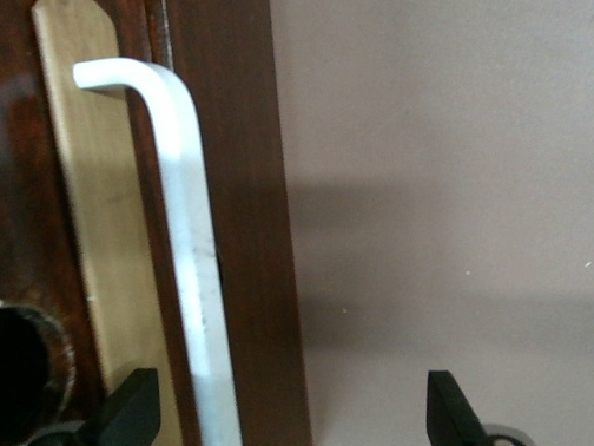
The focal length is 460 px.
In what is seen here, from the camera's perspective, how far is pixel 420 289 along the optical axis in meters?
0.27

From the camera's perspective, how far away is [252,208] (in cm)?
23.8

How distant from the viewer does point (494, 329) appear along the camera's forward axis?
10.20 inches

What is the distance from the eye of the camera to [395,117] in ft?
0.84

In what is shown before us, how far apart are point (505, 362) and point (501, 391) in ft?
0.06

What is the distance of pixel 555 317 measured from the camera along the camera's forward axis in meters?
0.24

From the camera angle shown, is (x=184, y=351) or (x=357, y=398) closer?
(x=184, y=351)

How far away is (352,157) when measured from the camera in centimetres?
26.9

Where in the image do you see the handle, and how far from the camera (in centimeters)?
(187, 267), 13.4 centimeters

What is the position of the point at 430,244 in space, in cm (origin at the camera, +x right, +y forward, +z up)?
(7.8, 26.3, -1.3)

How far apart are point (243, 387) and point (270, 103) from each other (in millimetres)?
154

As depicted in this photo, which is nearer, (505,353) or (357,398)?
(505,353)

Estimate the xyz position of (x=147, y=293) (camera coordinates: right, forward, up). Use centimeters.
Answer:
(-5.1, 15.9, -2.4)

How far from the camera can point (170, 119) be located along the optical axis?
0.418ft

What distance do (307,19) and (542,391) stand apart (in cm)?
25.4

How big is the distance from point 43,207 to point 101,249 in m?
0.02

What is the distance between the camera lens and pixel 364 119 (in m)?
0.26

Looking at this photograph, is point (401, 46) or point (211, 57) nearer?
point (211, 57)
